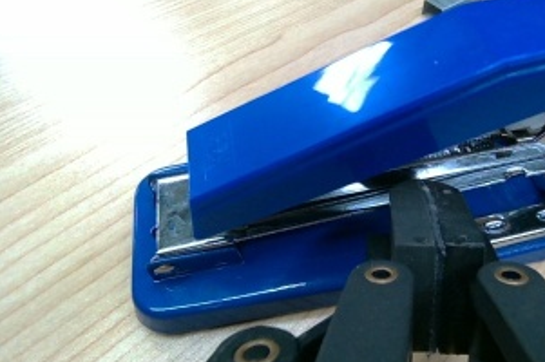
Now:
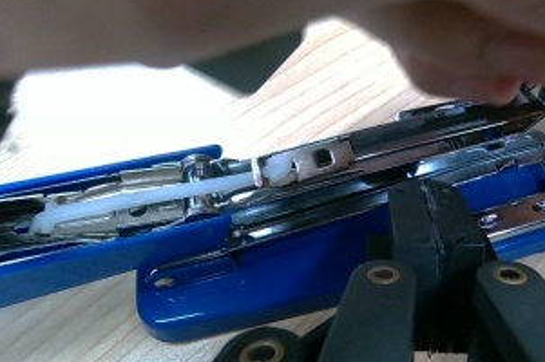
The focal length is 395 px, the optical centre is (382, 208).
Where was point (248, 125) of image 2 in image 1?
hidden
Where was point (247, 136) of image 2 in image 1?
hidden
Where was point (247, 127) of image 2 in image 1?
hidden
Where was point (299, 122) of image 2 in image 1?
hidden
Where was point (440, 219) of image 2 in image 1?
on the gripper
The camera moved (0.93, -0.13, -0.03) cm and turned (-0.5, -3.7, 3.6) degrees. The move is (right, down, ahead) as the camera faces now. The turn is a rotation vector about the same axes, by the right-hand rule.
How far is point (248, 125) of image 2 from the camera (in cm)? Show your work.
In image 1: hidden, so can't triangulate
Estimated depth ≈ 15.1 cm
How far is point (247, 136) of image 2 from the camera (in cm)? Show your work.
In image 1: hidden, so can't triangulate
Estimated depth ≈ 14.8 cm
